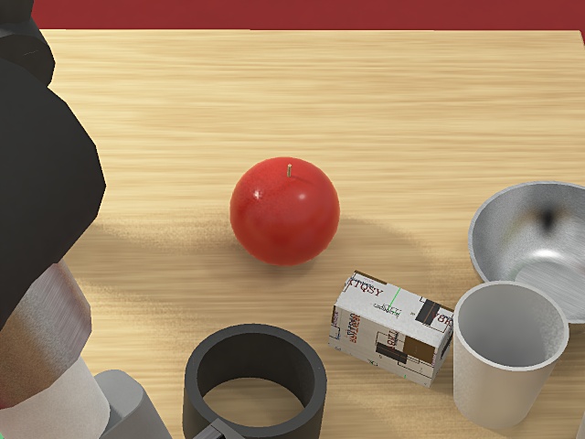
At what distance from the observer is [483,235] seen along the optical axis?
1.25 metres

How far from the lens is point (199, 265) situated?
1.25 meters

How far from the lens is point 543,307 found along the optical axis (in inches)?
45.49

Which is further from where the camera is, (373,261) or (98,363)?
(373,261)

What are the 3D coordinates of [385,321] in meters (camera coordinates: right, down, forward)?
(0.062, 0.068, 1.169)

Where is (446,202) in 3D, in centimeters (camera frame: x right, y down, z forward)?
(11.5, -1.3, 131.1)

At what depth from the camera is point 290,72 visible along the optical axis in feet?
4.58

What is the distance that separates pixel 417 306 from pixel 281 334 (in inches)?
3.81

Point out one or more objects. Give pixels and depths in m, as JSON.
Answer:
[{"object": "box", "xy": [391, 328], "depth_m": 1.166}]

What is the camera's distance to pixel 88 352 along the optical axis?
118.9 cm

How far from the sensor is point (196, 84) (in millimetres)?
1377

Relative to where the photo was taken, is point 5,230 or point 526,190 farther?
point 526,190

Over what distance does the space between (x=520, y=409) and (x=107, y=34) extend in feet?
1.57

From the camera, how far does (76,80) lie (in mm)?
1369

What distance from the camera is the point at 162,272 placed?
1243 millimetres

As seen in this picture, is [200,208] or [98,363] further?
[200,208]

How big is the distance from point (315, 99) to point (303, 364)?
297 mm

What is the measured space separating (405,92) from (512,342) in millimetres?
280
